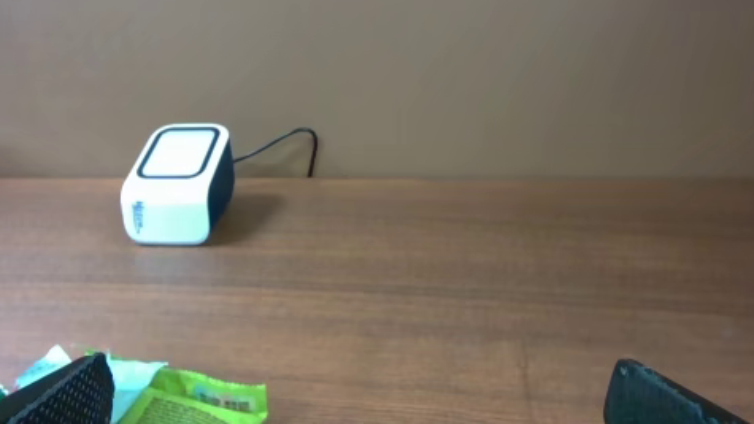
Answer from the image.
Q: In this image, how far are the gripper's fingertips from the green plastic packet at <192, 420>?
A: 0.211m.
